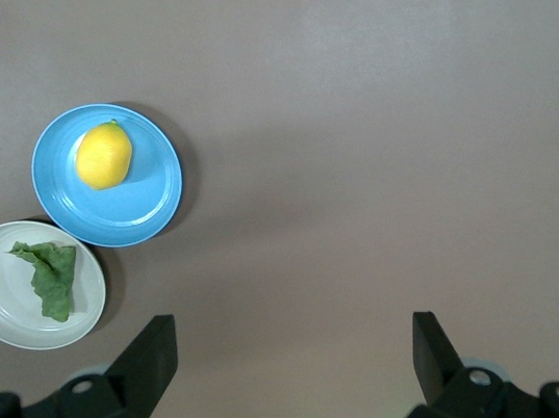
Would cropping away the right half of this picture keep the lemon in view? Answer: Yes.
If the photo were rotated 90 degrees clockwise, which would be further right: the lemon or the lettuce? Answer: The lemon.
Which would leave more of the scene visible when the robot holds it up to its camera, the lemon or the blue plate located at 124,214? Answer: The lemon.
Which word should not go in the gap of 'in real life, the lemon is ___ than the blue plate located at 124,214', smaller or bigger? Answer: Bigger.
